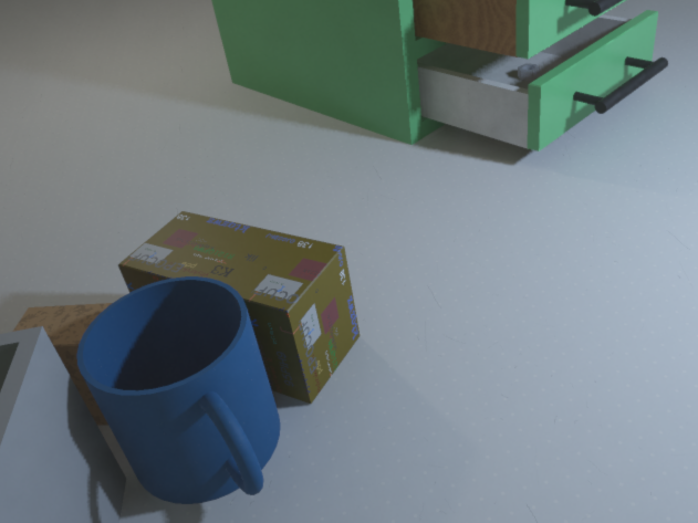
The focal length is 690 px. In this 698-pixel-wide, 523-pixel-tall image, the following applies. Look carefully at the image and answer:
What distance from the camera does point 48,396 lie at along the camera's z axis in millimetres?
319

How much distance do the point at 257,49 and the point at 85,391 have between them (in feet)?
1.600

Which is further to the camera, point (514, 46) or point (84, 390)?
point (514, 46)

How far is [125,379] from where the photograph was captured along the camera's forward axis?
0.401 meters

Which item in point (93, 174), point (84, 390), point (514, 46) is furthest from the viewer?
point (93, 174)

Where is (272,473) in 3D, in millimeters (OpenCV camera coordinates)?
(-43, 119, 387)

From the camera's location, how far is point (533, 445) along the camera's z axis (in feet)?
1.240

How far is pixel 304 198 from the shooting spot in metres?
0.617

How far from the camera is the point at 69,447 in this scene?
1.087ft

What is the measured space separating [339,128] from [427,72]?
120 millimetres

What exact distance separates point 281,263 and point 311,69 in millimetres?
372

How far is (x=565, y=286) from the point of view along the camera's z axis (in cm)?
47.6

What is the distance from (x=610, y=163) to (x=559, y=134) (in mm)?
50

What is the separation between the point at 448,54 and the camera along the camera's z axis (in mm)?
785

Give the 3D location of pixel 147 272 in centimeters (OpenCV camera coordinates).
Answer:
(-12.4, 0.7, 42.5)

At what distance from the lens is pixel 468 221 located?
55.4cm

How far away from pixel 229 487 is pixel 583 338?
0.234 meters

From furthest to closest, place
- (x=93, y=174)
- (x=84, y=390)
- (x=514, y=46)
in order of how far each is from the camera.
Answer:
(x=93, y=174) > (x=514, y=46) > (x=84, y=390)

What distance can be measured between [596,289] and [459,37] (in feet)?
0.841

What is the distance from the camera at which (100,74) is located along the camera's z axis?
94.7 cm

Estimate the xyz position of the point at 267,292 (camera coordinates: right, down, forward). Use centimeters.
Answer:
(-4.7, 1.8, 39.3)

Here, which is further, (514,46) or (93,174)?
(93,174)
